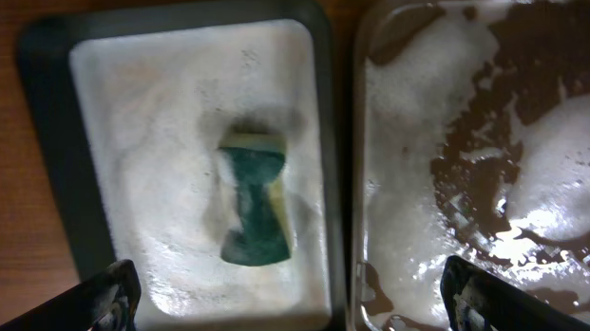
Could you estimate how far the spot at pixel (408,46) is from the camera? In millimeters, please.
218 millimeters.
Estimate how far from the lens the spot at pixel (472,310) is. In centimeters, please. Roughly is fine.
8 centimeters.
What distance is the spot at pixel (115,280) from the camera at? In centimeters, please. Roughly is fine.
8 centimeters.
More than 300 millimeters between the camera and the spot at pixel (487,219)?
No.
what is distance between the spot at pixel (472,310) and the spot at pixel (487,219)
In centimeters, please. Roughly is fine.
20 centimeters.
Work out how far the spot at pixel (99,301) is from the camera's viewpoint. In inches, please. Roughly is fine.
3 inches.
